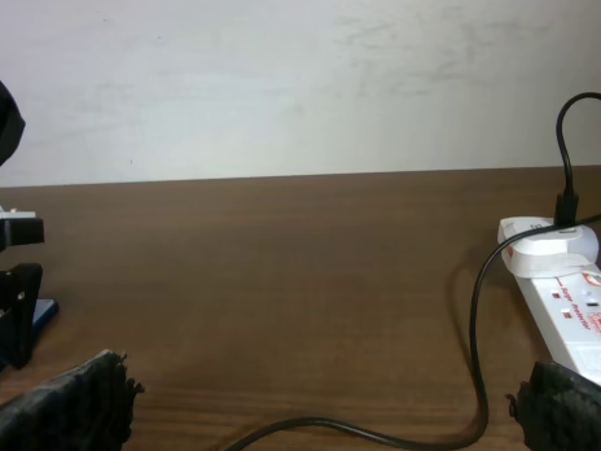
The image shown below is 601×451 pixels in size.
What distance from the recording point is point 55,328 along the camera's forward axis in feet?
1.26

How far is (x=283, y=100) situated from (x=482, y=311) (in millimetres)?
385

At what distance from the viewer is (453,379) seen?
288mm

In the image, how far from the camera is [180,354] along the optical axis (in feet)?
1.12

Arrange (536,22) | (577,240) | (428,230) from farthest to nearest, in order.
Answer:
(536,22) → (428,230) → (577,240)

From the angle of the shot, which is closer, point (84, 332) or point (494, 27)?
point (84, 332)

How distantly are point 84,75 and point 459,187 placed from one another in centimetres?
53.7

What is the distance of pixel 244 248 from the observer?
47.1cm

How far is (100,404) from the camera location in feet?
0.28

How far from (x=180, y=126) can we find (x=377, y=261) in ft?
1.20

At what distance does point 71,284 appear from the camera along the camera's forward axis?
442 mm

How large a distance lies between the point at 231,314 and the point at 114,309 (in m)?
0.11

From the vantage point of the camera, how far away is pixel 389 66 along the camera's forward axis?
1.780ft

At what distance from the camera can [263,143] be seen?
61.6 centimetres

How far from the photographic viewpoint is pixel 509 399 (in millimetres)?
269

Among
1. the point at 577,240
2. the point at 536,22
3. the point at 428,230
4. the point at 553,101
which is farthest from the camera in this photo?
the point at 553,101

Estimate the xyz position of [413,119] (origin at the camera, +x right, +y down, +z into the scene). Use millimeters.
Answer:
(158, -146, 572)

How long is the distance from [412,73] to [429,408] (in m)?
0.42

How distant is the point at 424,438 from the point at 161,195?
49.0 cm

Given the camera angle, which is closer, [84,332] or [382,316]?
[382,316]

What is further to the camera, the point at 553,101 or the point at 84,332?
the point at 553,101

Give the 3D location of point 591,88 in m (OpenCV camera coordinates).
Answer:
(0.383, -0.180, 0.523)

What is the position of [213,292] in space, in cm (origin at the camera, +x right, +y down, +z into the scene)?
(-8.2, 6.3, 40.6)
